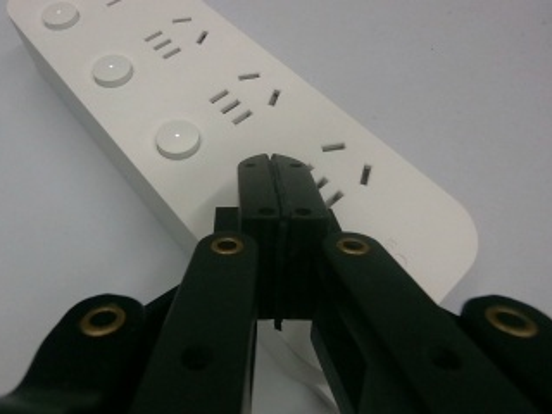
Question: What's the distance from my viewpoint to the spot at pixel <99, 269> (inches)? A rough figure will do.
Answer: 5

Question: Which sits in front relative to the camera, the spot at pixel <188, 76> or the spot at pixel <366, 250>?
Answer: spot at pixel <366, 250>

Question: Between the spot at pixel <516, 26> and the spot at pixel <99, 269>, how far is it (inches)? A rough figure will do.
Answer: 9

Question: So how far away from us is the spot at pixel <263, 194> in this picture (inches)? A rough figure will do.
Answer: 4

